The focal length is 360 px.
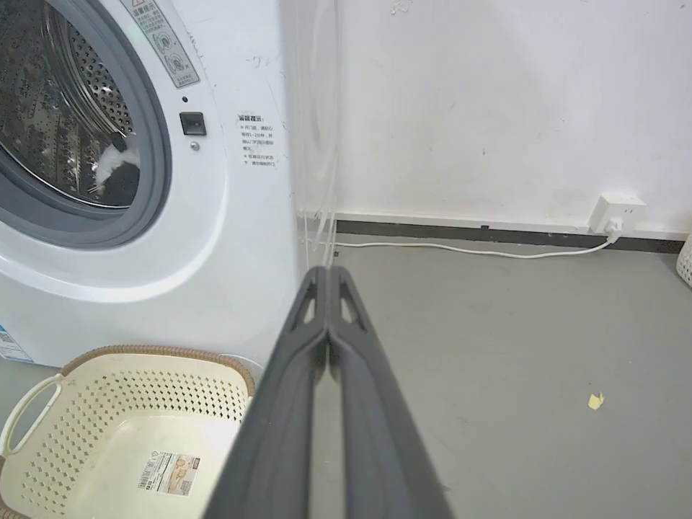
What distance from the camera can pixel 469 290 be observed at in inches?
34.72

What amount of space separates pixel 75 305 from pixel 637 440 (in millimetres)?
946

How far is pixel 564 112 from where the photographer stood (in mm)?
810

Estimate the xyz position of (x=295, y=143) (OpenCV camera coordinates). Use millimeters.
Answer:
(-51, -116, 360)

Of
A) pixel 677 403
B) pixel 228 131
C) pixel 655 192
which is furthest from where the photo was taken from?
pixel 655 192

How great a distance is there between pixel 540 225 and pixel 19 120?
1083 mm

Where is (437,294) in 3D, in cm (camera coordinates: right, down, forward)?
(21.6, 8.3, 86.5)

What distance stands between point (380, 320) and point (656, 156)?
738 millimetres

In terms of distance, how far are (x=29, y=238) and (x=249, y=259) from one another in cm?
33.0

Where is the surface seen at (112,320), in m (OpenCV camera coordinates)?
(-0.352, 0.090, 0.503)

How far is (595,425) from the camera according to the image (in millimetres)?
623

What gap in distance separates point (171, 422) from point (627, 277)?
3.668ft

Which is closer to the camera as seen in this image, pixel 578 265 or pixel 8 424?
pixel 8 424

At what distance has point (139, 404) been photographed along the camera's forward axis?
56.4 centimetres

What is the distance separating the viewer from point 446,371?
0.70 metres

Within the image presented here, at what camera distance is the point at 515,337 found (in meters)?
0.77

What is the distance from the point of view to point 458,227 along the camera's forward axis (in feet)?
3.10

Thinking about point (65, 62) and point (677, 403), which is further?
point (677, 403)

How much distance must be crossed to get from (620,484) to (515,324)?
1.116ft

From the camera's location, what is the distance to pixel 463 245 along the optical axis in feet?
3.19

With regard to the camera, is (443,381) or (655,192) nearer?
(443,381)

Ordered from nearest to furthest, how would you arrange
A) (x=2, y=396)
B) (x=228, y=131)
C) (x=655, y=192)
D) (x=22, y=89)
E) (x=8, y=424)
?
1. (x=228, y=131)
2. (x=8, y=424)
3. (x=22, y=89)
4. (x=2, y=396)
5. (x=655, y=192)

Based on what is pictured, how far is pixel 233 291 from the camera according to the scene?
449 millimetres
